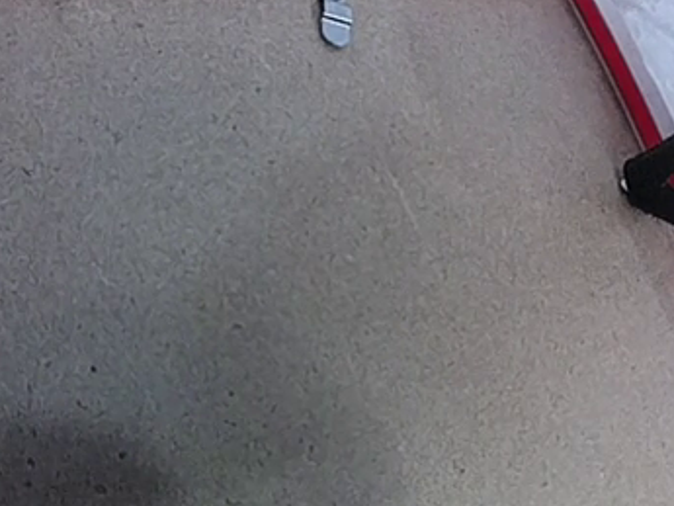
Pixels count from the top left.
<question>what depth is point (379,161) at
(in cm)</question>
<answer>Close to 15.9 cm.</answer>
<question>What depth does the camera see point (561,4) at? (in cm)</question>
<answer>Around 23.4 cm.</answer>
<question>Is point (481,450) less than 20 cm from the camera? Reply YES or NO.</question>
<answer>YES</answer>
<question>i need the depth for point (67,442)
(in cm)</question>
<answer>10.4 cm from the camera.</answer>
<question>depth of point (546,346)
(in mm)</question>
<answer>Point (546,346) sits about 169 mm away.</answer>
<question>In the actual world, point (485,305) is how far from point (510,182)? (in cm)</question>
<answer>I get 3.9 cm.</answer>
